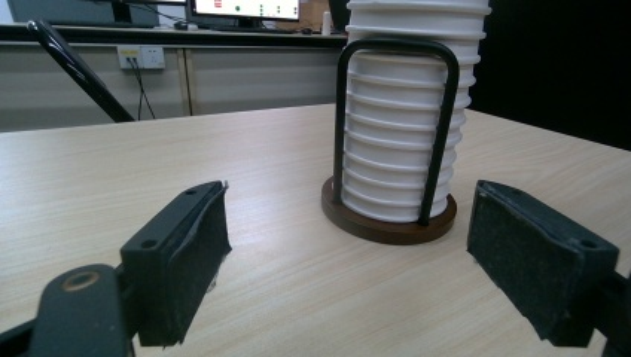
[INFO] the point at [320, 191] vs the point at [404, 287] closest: point at [404, 287]
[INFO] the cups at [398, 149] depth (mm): 203
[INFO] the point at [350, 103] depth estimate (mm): 213
